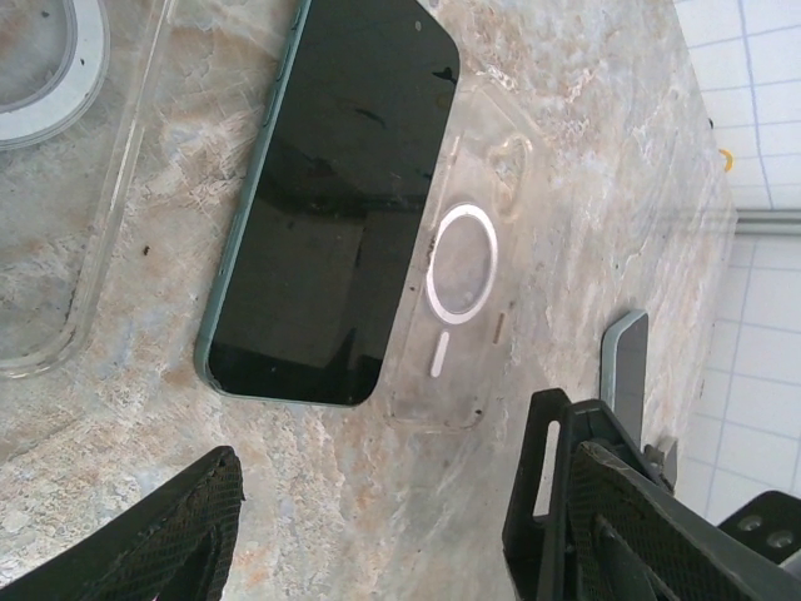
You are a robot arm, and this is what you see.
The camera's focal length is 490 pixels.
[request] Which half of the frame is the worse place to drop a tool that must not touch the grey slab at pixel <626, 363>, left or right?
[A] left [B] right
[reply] B
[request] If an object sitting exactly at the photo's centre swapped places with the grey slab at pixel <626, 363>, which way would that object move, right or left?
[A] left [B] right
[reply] B
